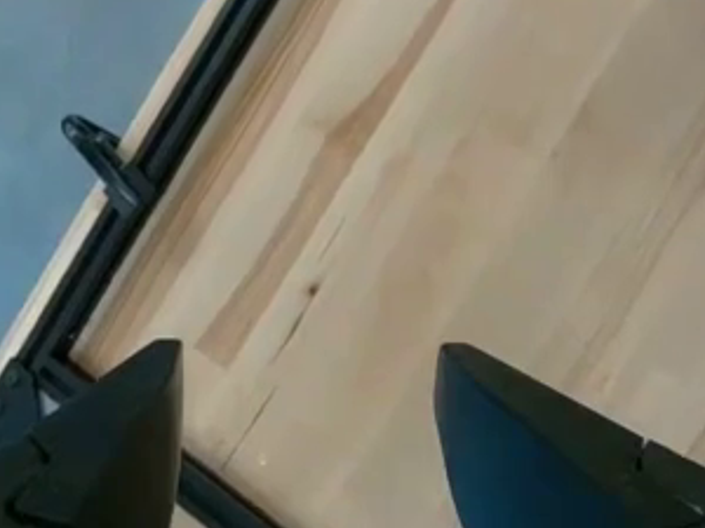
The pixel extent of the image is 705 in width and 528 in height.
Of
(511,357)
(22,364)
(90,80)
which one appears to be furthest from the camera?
(90,80)

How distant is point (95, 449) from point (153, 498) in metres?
0.02

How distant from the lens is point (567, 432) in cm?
8.0

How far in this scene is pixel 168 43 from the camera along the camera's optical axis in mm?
1492

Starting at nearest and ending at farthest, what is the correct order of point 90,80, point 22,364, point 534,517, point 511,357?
point 534,517
point 511,357
point 22,364
point 90,80

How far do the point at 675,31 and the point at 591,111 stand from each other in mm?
55

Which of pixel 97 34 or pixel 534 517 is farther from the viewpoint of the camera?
pixel 97 34

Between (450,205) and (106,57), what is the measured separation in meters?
1.31

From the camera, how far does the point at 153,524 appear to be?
0.284ft

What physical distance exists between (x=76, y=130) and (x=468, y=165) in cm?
22.3

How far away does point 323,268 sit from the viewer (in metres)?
0.42

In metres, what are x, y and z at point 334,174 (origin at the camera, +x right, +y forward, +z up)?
(-0.011, 0.424, 0.050)

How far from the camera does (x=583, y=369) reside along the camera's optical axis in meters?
0.38

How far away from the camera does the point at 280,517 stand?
0.41 metres

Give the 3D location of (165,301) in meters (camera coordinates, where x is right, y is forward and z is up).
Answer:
(-0.111, 0.439, -0.022)

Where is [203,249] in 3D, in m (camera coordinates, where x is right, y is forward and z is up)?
(-0.088, 0.437, 0.008)

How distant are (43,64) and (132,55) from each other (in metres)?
0.22

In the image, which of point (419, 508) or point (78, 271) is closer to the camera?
point (419, 508)

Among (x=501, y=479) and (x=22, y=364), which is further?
(x=22, y=364)

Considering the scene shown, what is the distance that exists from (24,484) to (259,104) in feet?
1.29

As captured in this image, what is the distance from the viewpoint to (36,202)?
60.09 inches

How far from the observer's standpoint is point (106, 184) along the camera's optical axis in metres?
0.43

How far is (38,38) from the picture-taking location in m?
1.58
